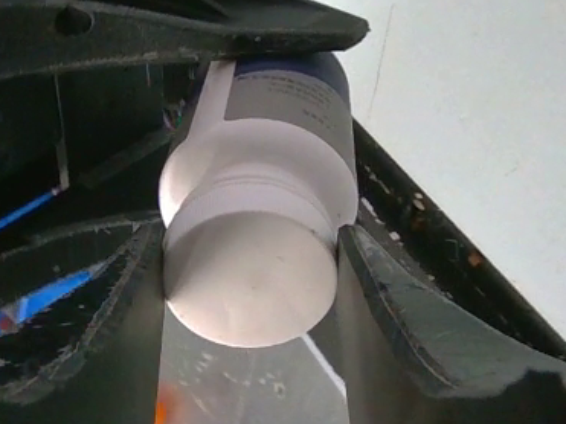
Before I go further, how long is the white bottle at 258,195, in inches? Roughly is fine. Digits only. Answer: 3
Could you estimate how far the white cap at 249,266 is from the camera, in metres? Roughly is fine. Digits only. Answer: 0.14
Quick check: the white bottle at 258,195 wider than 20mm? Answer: yes
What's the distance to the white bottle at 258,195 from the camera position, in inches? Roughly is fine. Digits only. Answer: 5
